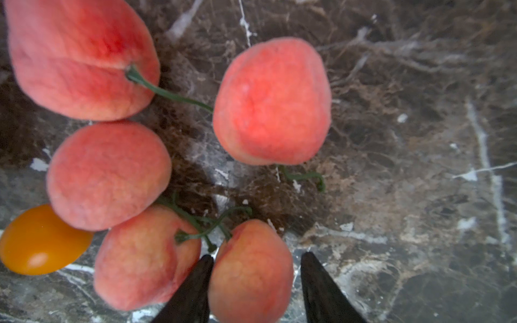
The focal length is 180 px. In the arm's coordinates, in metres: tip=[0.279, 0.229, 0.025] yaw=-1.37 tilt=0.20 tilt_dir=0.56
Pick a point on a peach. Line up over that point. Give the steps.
Peach: pixel (76, 42)
Where the gripper would land: (260, 244)
Error right in the image ≈ -0.050 m
Error up in the image ≈ 0.091 m
Image right, in the arm's axes = (cos(yaw), sin(yaw)) = (cos(-1.37), sin(-1.37)) = (0.199, -0.980)
Image up, in the arm's axes = (-sin(yaw), cos(yaw)) = (0.980, 0.199)
Move = error right × image right + error up × image up = -0.050 × (0.199, -0.980) + 0.091 × (0.980, 0.199) = (0.079, 0.067) m
Goal = tip + move = (0.279, 0.229) + (0.079, 0.067) = (0.358, 0.296) m
Length of the move = √(0.079² + 0.067²) = 0.104 m
Lined up before the move (within 0.02 m)? 0.104 ≥ 0.02, so no
